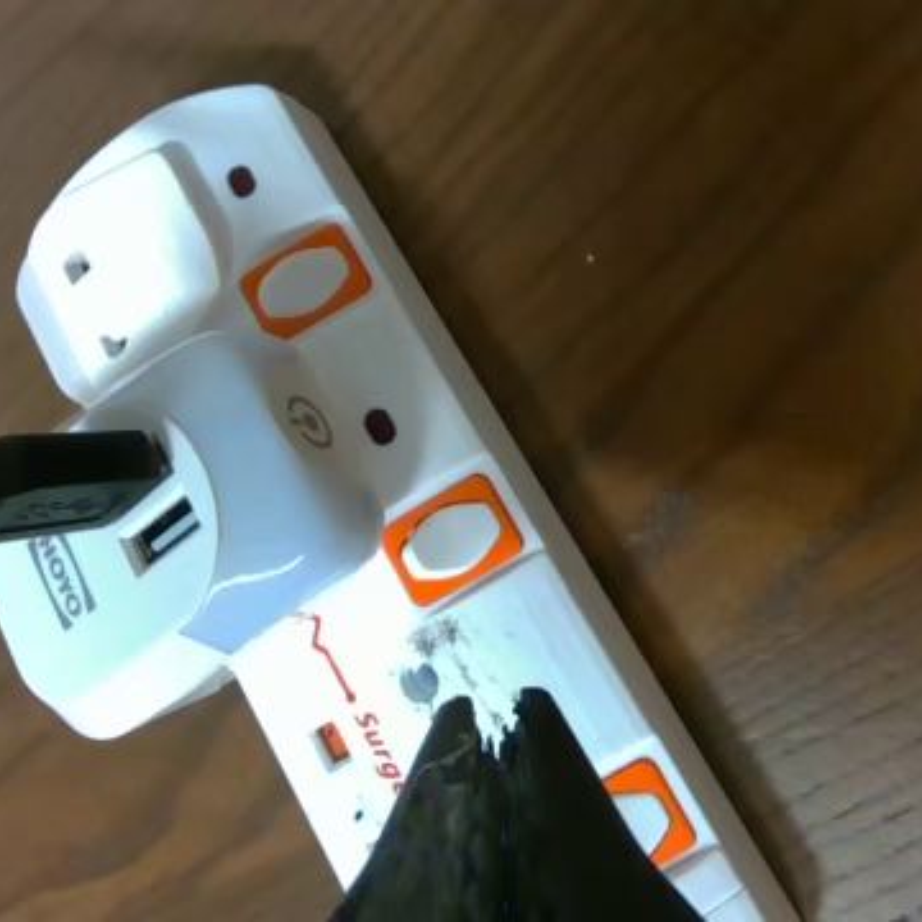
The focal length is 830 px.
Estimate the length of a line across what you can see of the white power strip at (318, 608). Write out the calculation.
Real span: about 8.3 cm
Endpoints: (106, 736), (535, 479)
Apparent span = sqrt((535 - 106)^2 + (736 - 479)^2) = 500 px
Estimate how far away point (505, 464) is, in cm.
14.7
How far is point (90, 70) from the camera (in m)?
0.199
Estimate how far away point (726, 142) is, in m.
0.143
